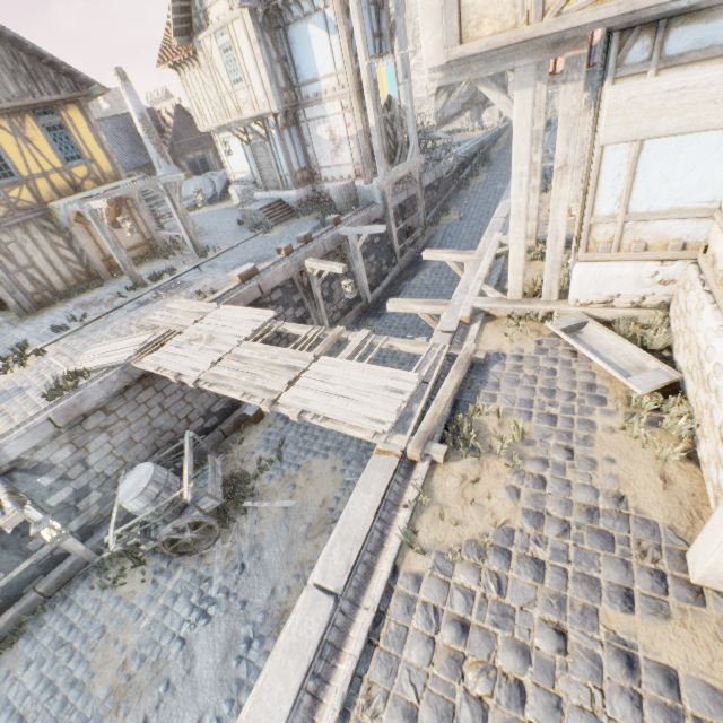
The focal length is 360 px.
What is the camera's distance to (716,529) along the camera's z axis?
2.84 meters

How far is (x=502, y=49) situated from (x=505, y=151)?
820 inches

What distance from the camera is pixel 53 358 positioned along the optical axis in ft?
32.3

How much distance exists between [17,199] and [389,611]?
56.7ft

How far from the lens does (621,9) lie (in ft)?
12.3

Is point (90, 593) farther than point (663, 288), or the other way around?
point (90, 593)

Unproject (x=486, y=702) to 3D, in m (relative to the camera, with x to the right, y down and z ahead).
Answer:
(0.98, 2.69, 2.85)

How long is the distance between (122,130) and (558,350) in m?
31.5

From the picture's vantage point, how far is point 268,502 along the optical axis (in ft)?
28.3

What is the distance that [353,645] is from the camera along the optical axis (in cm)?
328

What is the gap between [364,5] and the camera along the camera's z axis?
42.6 ft

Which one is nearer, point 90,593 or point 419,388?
point 419,388

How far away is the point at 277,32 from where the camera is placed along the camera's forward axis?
1345cm

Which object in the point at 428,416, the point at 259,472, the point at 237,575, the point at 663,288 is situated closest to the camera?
the point at 428,416

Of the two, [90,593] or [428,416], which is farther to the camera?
[90,593]

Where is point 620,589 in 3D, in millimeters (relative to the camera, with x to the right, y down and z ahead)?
(2321, 2038, 3236)

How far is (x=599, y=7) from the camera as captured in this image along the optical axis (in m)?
3.81

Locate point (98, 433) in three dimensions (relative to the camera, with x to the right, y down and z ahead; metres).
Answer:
(-6.14, 1.68, 8.45)

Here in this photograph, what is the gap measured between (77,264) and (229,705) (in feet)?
51.4

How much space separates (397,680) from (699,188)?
6.78m

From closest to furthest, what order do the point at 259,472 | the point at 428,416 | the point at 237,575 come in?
the point at 428,416
the point at 237,575
the point at 259,472

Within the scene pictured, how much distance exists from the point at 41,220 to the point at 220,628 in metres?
15.1

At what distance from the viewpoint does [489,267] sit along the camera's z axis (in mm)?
8195
